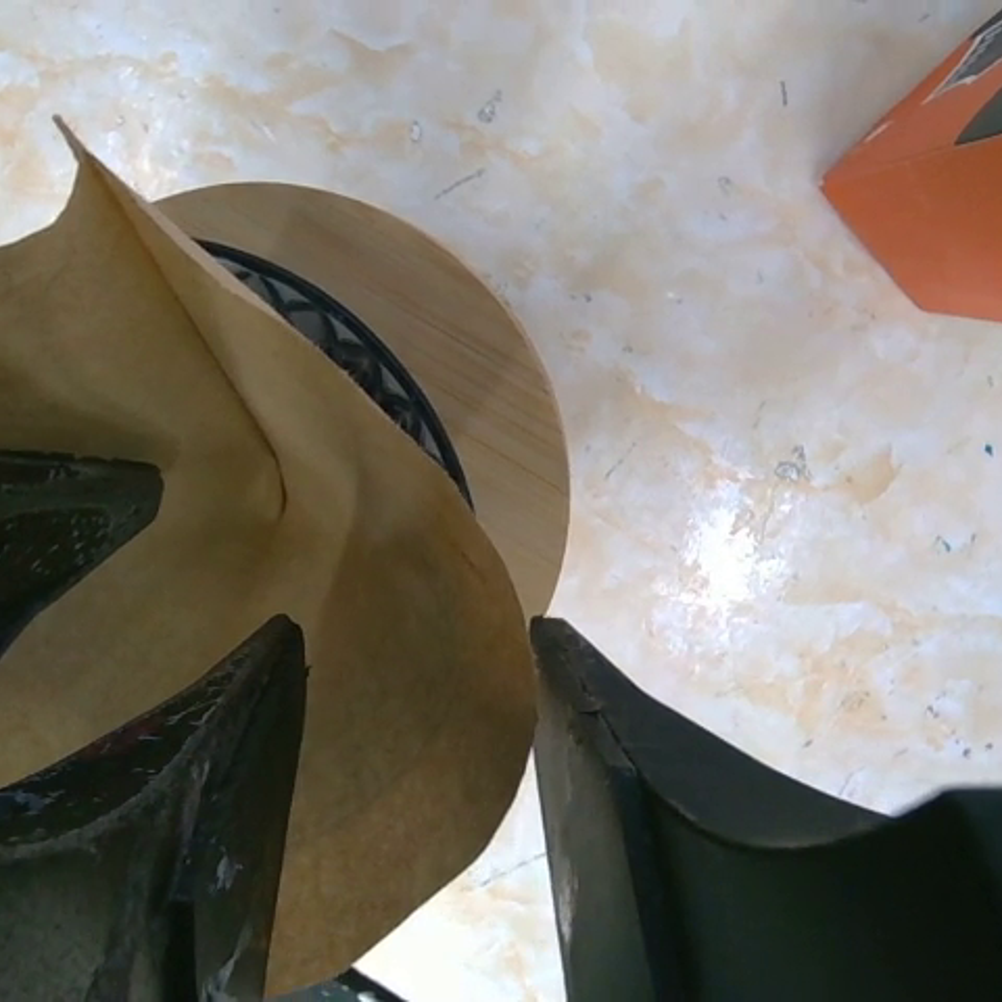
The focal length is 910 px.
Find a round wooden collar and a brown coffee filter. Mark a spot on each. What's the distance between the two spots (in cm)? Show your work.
Round wooden collar: at (347, 245), depth ≈ 16.6 cm
Brown coffee filter: at (82, 345), depth ≈ 12.0 cm
Difference across the image ≈ 4.0 cm
Depth difference = 16.6 − 12.0 = 4.6 cm
Straight-line distance = √(difference across the image² + depth difference²) = √(4.0² + 4.6²) = 6.1 cm
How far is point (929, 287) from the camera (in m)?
0.260
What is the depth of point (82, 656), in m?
0.155
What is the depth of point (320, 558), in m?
0.150
